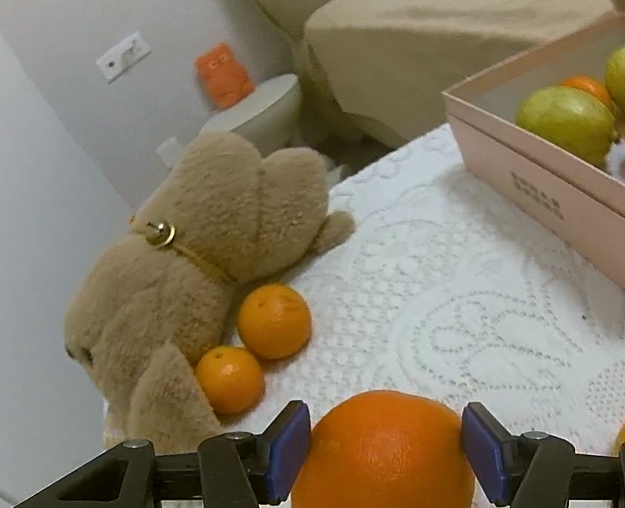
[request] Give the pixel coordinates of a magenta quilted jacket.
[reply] not visible
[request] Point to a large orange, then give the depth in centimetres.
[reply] (385, 463), 11.7 cm
